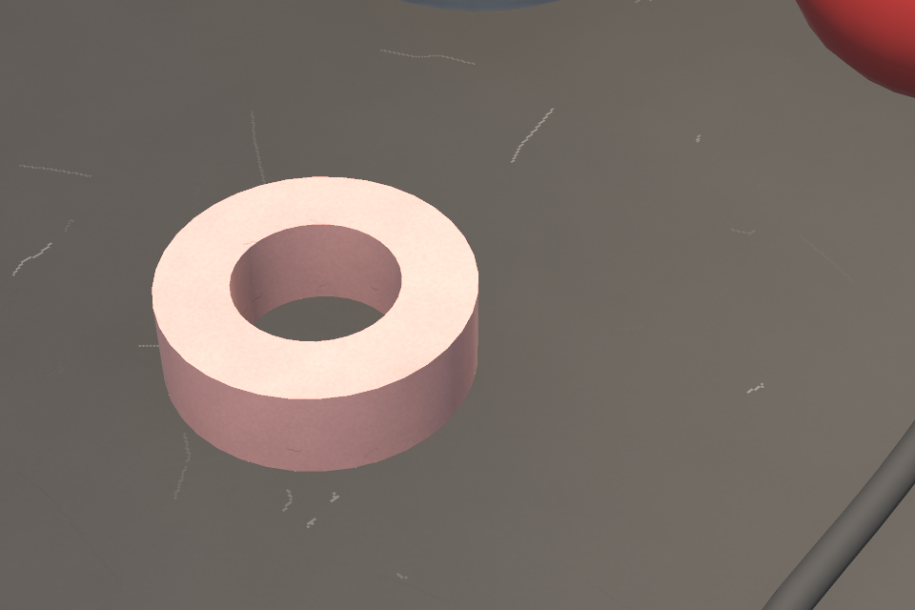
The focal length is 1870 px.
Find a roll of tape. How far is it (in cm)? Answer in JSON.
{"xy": [326, 381], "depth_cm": 32.8}
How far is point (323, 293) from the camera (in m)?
0.370
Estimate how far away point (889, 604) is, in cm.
31.6
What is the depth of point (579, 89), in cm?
42.0
